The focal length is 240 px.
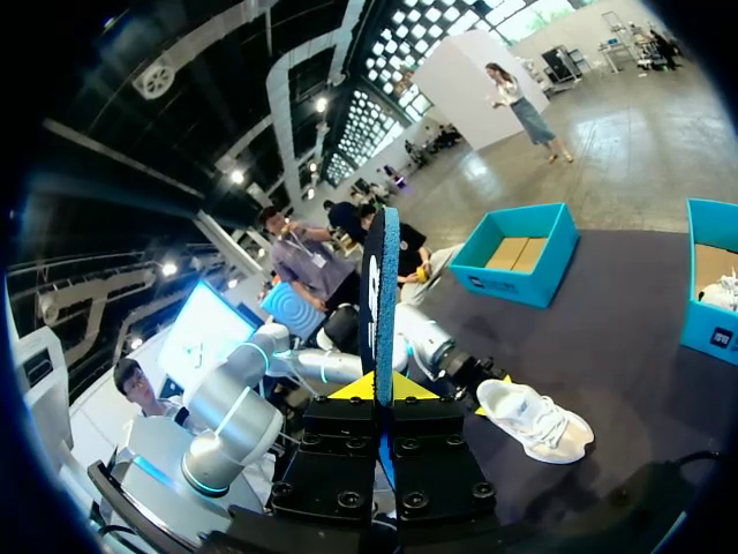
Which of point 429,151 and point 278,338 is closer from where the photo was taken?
point 278,338

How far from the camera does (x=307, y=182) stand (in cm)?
696.7

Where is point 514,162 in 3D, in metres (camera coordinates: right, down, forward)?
(2.249, -2.111, 3.397)

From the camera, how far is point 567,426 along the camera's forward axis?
0.272m

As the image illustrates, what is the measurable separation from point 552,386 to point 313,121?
7733mm

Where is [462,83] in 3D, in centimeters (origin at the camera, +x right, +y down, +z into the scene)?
(172.6, -444.3, 382.0)

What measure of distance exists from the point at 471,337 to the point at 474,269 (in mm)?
215

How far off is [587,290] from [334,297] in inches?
71.25

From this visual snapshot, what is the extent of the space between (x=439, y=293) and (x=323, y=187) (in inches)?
283.69

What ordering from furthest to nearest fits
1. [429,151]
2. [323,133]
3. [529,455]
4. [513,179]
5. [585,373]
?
1. [429,151]
2. [323,133]
3. [513,179]
4. [585,373]
5. [529,455]

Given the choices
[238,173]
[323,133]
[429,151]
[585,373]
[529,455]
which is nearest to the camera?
[529,455]

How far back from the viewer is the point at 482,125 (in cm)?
453.3

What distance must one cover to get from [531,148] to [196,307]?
205.67 inches

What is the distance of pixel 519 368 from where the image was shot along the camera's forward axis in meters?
0.515

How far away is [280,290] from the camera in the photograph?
9.993 feet

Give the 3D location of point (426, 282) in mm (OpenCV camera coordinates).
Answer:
(303, -12, 1785)

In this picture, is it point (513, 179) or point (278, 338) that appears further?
point (513, 179)

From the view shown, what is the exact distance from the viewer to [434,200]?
507.7 cm

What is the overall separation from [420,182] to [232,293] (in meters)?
5.763

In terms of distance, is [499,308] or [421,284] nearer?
[499,308]

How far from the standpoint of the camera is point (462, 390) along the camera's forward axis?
512mm

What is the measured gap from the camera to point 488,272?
0.664 m

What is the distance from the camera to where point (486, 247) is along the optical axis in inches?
35.31
